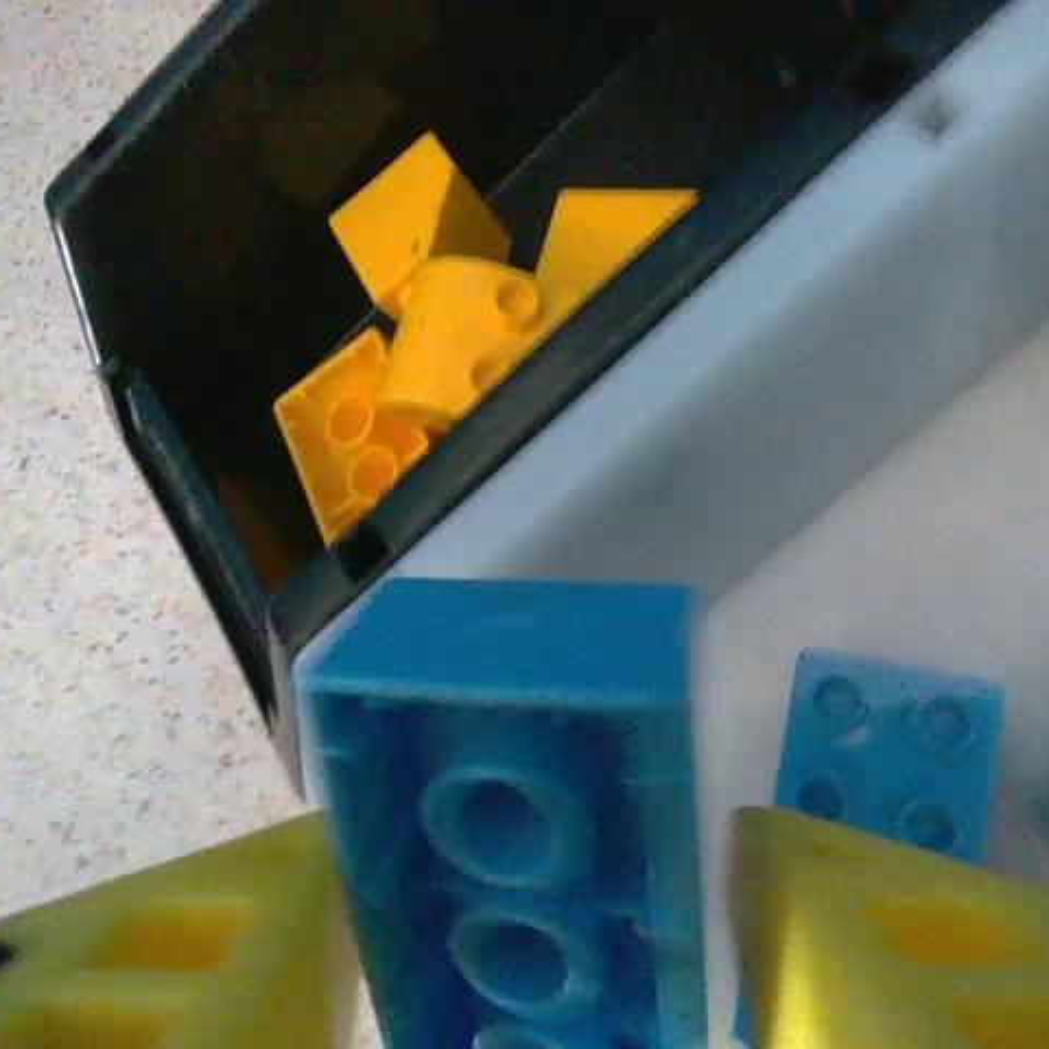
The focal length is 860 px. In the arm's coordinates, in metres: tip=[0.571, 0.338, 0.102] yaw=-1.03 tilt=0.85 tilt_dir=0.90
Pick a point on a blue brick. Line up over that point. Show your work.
Blue brick: pixel (501, 807)
Where the gripper would land: (549, 851)
Offset right in the image ≈ 0.003 m
Offset up in the image ≈ 0.004 m
Image right, in the arm's axes = (cos(yaw), sin(yaw)) = (cos(-1.03), sin(-1.03)) = (0.515, -0.857)
Image up, in the arm's axes = (-sin(yaw), cos(yaw)) = (0.857, 0.515)
Move = offset right × image right + offset up × image up = 0.003 × (0.515, -0.857) + 0.004 × (0.857, 0.515) = (0.005, -0.001) m
Goal = tip + move = (0.571, 0.338) + (0.005, -0.001) = (0.576, 0.337) m
Distance to move = √(0.005² + (-0.001)²) = 0.005 m
Already lined up (within 0.02 m)? 0.005 < 0.02, so yes
